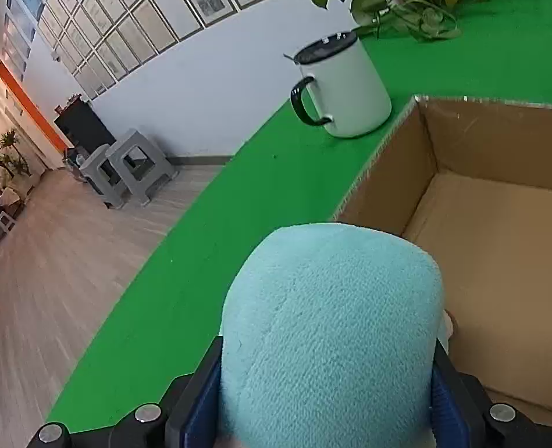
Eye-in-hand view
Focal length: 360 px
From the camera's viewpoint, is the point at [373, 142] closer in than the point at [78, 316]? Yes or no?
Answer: yes
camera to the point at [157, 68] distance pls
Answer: 81.7 in
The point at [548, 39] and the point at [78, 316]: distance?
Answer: 108.2 in
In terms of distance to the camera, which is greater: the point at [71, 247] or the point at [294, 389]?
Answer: the point at [71, 247]
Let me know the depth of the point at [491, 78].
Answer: 12.8 in
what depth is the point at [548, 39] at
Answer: 13.2 in
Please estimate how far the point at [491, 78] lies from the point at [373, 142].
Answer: 6.5 in
